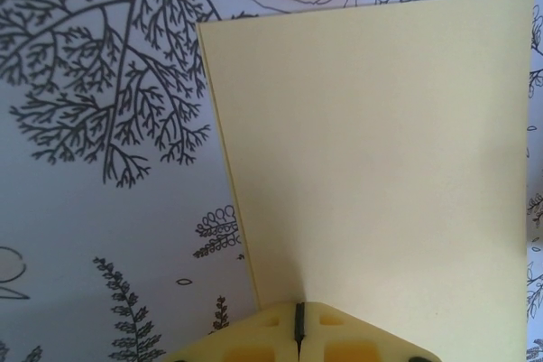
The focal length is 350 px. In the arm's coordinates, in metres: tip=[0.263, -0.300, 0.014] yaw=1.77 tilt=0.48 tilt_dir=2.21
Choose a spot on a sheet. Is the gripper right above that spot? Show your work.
Sheet: at (379, 154)
Where the gripper would land: (297, 317)
Offset right in the image ≈ 0.024 m
Offset up in the image ≈ 0.042 m
Image right, in the arm's axes = (cos(yaw), sin(yaw)) = (cos(1.77), sin(1.77)) = (-0.198, 0.980)
Image up, in the arm's axes = (-sin(yaw), cos(yaw)) = (-0.980, -0.198)
Move = offset right * image right + offset up * image up = 0.024 * (-0.198, 0.980) + 0.042 * (-0.980, -0.198) = (-0.046, 0.015) m
New position = tip + move = (0.263, -0.300) + (-0.046, 0.015) = (0.217, -0.285) m
Distance to move = sqrt((-0.046)^2 + 0.015^2) = 0.048 m
Lined up (within 0.02 m)? 0.048 >= 0.02, so no
